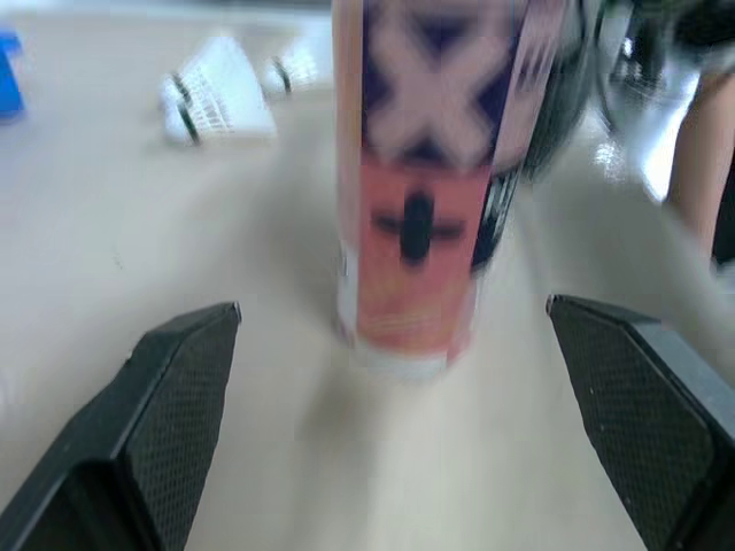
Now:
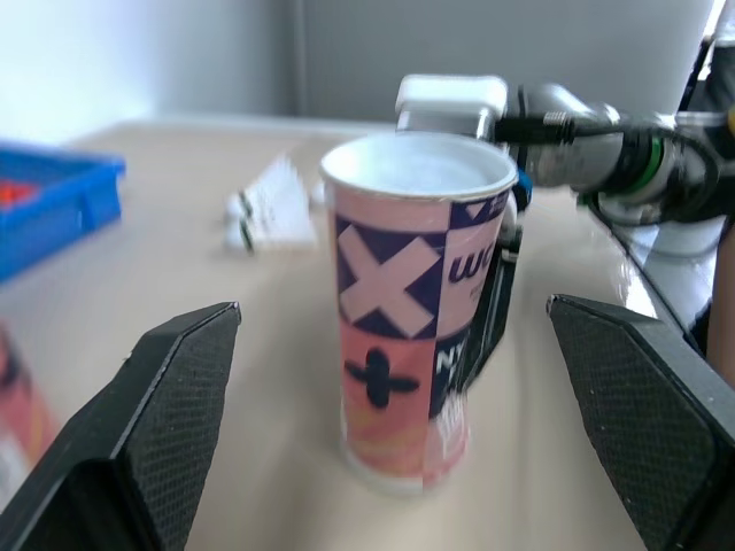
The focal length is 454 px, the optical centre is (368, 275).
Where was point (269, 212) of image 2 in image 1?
[213, 97]
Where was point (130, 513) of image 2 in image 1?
on the gripper
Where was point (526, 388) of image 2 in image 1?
[533, 266]
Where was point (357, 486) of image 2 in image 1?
[366, 380]
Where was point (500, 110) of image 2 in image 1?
out of view
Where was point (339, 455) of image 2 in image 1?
[339, 350]
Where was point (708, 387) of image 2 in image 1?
on the gripper
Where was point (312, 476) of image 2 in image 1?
[313, 375]
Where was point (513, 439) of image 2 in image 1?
[529, 317]
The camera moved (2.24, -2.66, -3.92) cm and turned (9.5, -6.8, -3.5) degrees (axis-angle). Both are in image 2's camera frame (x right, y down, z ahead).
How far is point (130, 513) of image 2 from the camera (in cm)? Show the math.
In image 1: it moves with the camera, so can't triangulate
Depth by eye ~ 5.9 cm
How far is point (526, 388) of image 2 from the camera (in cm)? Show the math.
In image 1: (533, 266)
Lens distortion: small
Corrected for the turn = (533, 266) rotated by (-9.5, 6.8, 3.5) degrees = (598, 356)
Disparity in x = 598 - 526 = 72 px
Pixels from centre = 598 - 368 = 230 px
Depth = (focal length * move right - pixels from centre * move ahead) / disparity = (454 * 2.24 - 230 * (-3.92)) / 72 = (1016.96 - (-901.6)) / 72 = 1918.56 / 72 = 26.6 cm
